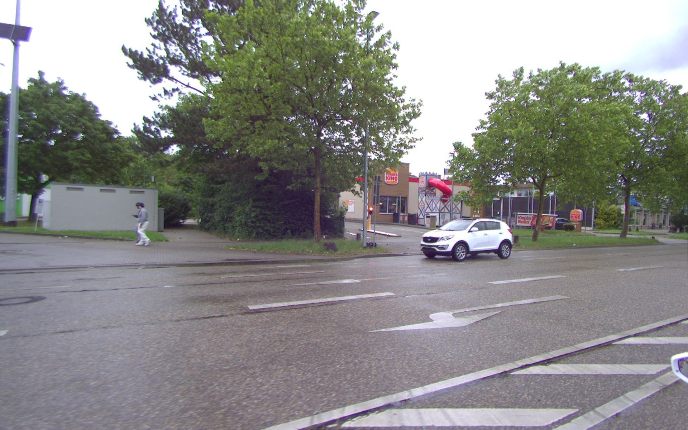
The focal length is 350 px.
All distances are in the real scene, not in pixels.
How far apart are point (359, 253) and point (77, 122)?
2274 centimetres

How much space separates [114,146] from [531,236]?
3136 cm

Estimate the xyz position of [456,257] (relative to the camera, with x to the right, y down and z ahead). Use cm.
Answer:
(416, 146, 1334)

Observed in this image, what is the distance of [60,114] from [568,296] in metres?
29.3

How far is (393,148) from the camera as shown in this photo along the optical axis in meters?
18.5

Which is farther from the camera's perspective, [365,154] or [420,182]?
[420,182]

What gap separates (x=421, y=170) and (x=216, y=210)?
19.9 meters

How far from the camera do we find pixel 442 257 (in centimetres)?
1359

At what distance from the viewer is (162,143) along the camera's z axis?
67.6 ft

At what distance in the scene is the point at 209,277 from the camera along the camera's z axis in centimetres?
855

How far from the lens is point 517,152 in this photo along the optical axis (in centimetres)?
2064

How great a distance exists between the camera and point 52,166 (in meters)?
25.4

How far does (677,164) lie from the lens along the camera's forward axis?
1024 inches

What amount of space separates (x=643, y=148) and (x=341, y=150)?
78.6 ft

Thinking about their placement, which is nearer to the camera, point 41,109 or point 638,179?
point 41,109

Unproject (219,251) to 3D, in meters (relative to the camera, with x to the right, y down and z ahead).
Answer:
(-4.86, 1.24, 13.53)

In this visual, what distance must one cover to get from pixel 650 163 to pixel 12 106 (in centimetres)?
4295

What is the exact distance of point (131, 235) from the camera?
54.8 ft

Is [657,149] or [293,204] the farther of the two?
[657,149]

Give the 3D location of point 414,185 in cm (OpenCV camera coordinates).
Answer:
(779, -355, 4084)

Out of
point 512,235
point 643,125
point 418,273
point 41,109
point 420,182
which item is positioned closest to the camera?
point 418,273

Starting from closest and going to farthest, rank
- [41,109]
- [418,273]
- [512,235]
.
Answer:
[418,273] < [512,235] < [41,109]

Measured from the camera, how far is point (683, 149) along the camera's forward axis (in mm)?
25330
